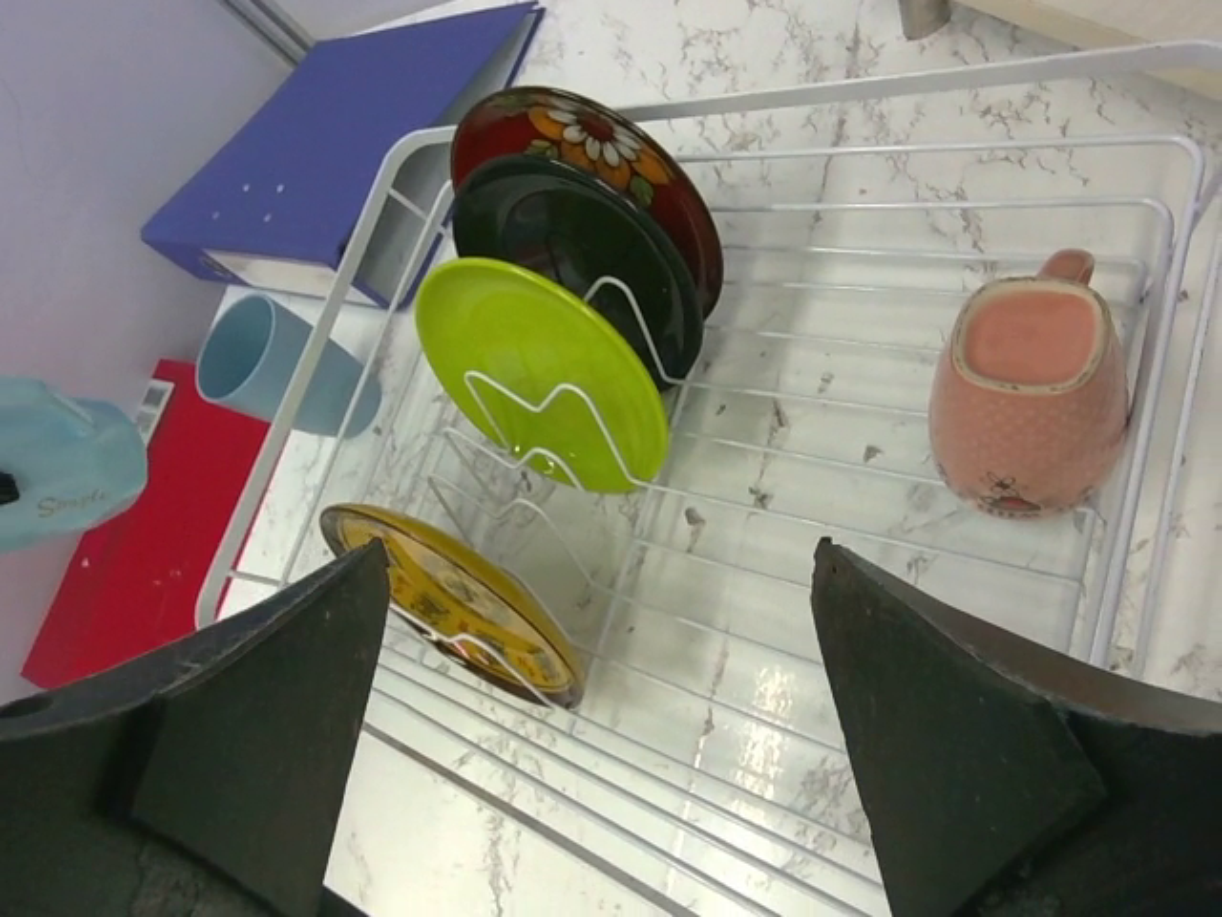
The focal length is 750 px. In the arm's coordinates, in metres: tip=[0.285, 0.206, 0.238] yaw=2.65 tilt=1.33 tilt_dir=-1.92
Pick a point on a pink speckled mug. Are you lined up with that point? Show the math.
Pink speckled mug: at (1028, 402)
Where the gripper would land if lowered vertically: (858, 686)
Offset right in the image ≈ 0.086 m
Offset up in the image ≈ 0.068 m
Image right, in the arm's axes = (cos(yaw), sin(yaw)) = (cos(2.65), sin(2.65)) = (-0.882, 0.472)
Image up, in the arm's axes = (-sin(yaw), cos(yaw)) = (-0.472, -0.882)
Move = offset right × image right + offset up × image up = 0.086 × (-0.882, 0.472) + 0.068 × (-0.472, -0.882) = (-0.108, -0.019) m
Target = tip + move = (0.285, 0.206) + (-0.108, -0.019) = (0.177, 0.187) m
Distance to move = √((-0.108)² + (-0.019)²) = 0.110 m
Lined up (within 0.02 m)? 0.110 ≥ 0.02, so no
